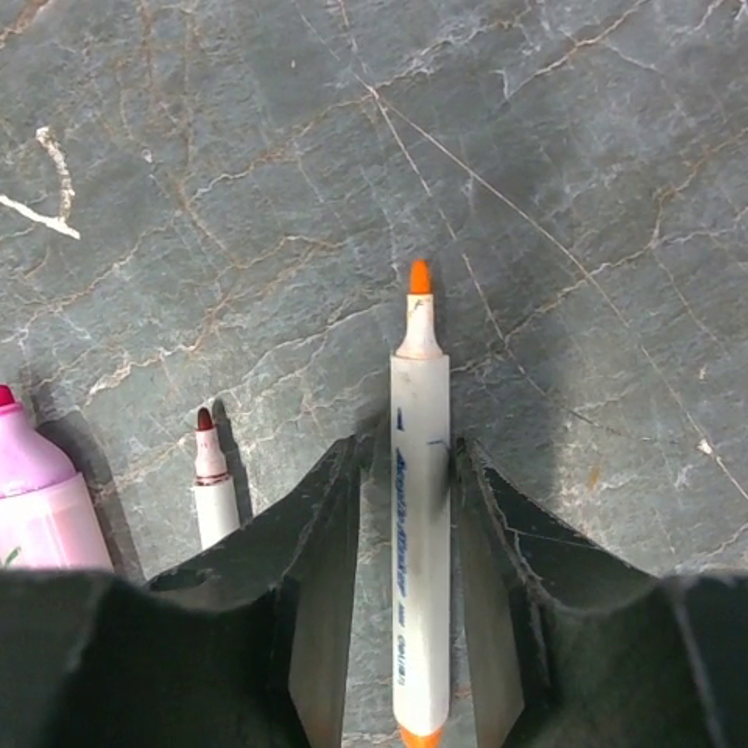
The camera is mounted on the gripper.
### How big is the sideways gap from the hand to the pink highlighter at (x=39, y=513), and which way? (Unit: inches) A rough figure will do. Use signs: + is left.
3

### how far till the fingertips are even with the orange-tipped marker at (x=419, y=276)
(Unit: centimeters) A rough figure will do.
3

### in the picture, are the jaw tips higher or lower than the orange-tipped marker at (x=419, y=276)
Lower.

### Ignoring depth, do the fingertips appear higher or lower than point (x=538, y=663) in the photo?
Higher.

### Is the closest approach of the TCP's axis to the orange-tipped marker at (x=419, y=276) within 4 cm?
Yes.

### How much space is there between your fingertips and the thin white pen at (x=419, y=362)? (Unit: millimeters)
21

